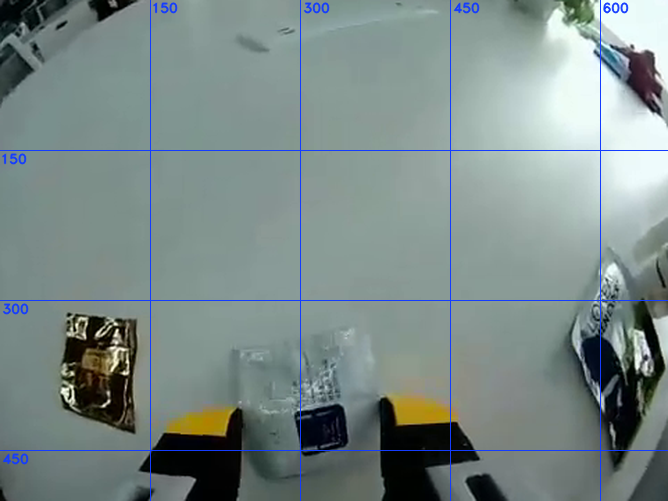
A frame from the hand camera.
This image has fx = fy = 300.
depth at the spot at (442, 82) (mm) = 222
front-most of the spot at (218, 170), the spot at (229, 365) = spot at (229, 365)
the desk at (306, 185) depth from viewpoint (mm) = 167
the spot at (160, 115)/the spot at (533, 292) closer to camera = spot at (533, 292)
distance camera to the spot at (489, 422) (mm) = 119
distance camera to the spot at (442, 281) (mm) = 148
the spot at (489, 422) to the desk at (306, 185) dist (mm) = 167
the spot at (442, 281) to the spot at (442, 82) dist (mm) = 187
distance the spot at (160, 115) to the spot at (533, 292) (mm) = 299
